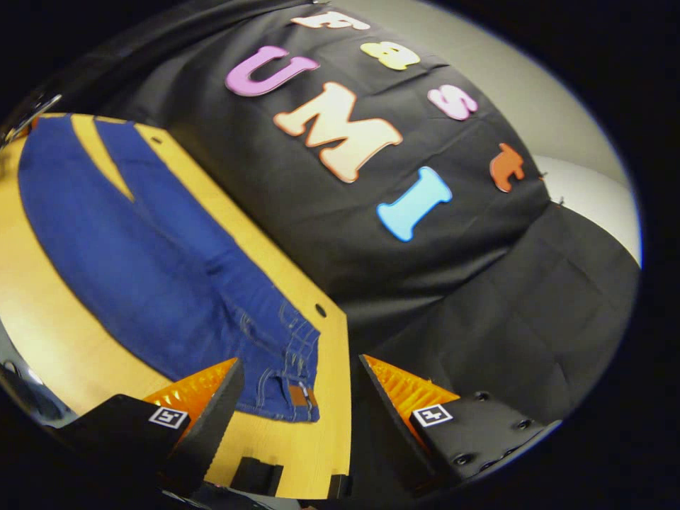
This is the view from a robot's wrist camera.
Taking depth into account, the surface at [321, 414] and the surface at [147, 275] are 410 millimetres apart.
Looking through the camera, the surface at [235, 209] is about 685 millimetres away.
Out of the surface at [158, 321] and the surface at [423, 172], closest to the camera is the surface at [158, 321].
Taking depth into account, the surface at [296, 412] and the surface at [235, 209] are 684 millimetres apart.
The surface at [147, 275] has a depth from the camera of 231 millimetres.
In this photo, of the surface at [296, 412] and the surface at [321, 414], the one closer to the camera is the surface at [296, 412].
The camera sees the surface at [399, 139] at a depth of 634 millimetres.
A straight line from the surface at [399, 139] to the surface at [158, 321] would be 801 millimetres long.
